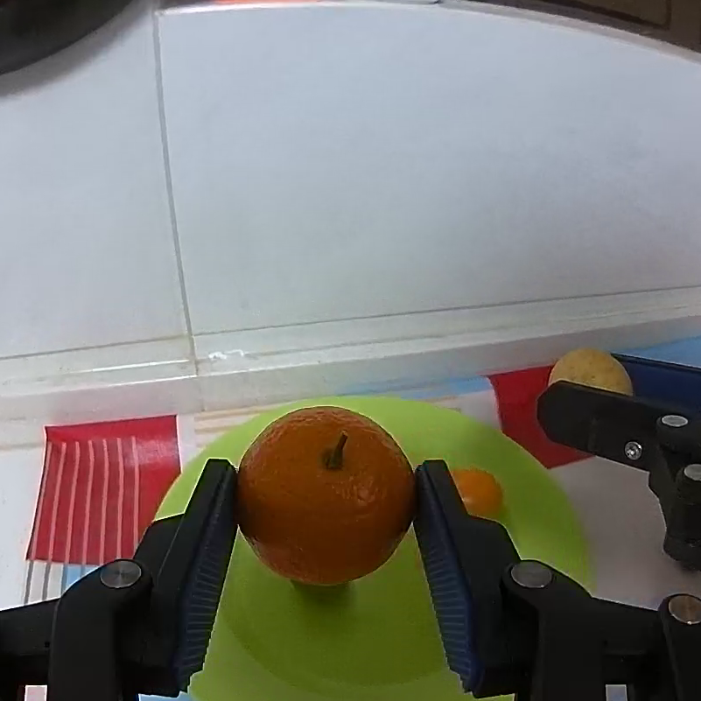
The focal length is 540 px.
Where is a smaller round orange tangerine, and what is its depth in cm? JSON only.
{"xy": [323, 479], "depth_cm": 9.9}
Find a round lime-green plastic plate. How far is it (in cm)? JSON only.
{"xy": [328, 676], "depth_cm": 20.4}
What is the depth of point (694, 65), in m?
0.265
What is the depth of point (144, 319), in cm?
30.6
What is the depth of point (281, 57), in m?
0.236
